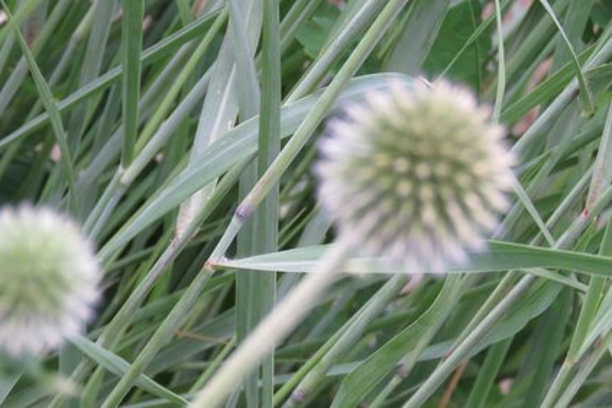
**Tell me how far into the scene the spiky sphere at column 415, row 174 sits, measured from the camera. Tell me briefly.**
Looks like 12.6 in.

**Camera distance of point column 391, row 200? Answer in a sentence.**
It's roughly 12.5 in from the lens.

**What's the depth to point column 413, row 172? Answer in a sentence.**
The depth is 12.6 in.

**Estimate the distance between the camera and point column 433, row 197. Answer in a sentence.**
Its depth is about 12.5 in.

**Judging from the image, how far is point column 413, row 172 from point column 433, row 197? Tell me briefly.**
Looks like 0.3 in.

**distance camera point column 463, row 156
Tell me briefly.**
Looks like 12.8 in.

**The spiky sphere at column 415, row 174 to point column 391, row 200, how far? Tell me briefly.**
Roughly 0.3 in.

